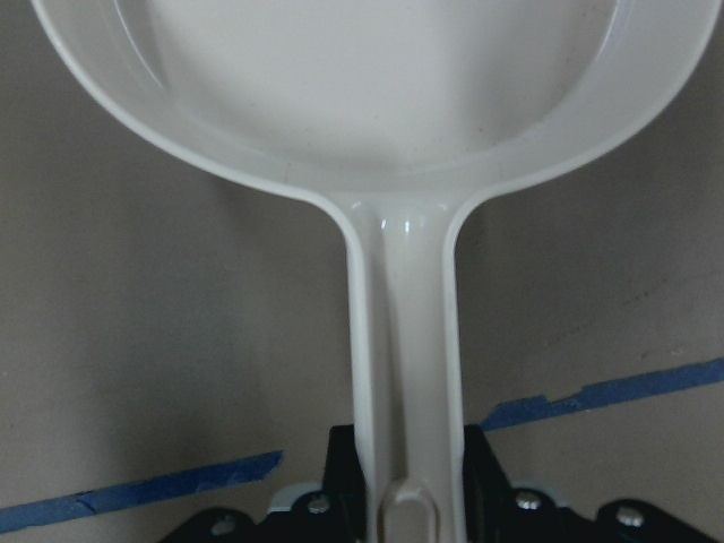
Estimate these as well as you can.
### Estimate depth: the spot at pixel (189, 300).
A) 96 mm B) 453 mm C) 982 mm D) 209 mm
D

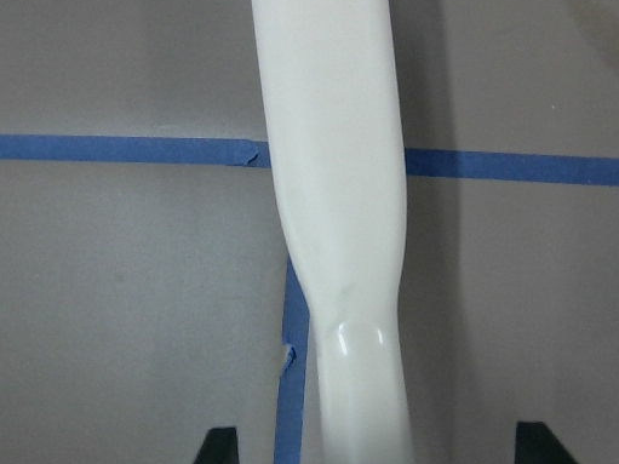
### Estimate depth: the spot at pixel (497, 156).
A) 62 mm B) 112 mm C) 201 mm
C

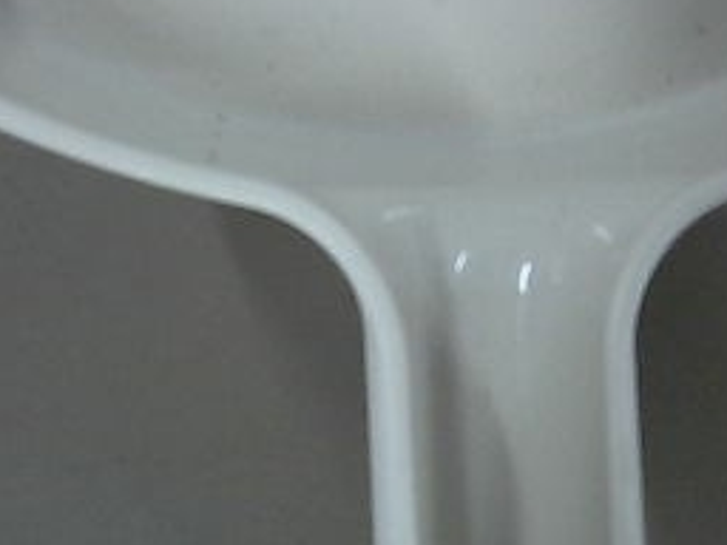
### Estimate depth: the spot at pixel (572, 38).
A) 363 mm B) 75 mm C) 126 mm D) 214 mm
D

